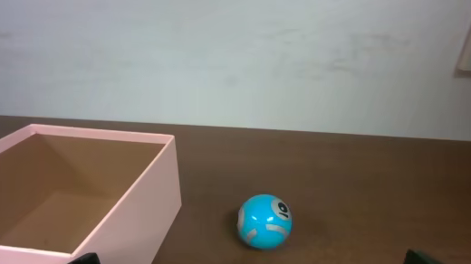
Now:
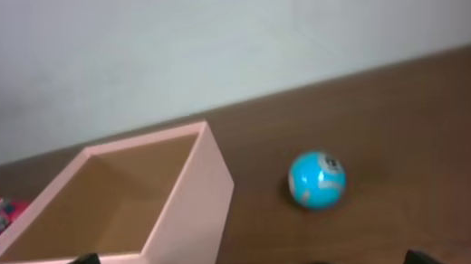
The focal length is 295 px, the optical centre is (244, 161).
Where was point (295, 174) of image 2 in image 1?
[247, 210]
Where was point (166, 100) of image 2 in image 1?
[133, 102]
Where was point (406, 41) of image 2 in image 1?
[367, 118]
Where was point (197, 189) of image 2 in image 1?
[147, 200]
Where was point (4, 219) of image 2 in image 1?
out of view
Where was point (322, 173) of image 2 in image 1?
[272, 216]
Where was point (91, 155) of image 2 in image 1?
[36, 134]
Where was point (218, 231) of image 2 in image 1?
[154, 248]
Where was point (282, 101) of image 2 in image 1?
[247, 137]
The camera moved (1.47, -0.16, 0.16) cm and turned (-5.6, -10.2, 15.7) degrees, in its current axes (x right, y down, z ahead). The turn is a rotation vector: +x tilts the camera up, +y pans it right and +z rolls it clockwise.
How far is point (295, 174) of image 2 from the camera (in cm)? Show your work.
Same point in image 1: (247, 210)
Lens distortion: small
With the camera's turn undone = (247, 210) rotated by (5.6, 10.2, -15.7) degrees = (309, 172)
Shift in x = 309 − 295 = 14 px
Pixels from centre = 309 − 244 = 65 px
Depth = (focal length × move right − pixels from centre × move ahead) ÷ shift = (295 × 1.47 − 65 × 0.16) ÷ 14 = (433.65 − 10.4) ÷ 14 = 423.25 ÷ 14 = 30.2 cm
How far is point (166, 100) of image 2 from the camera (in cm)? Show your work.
Same point in image 1: (133, 102)
Lens distortion: small
With the camera's turn undone = (133, 102) rotated by (5.6, 10.2, -15.7) degrees = (173, 100)
Shift in x = 173 − 166 = 7 px, too small to triangulate
Depth ≈ 64.9 cm
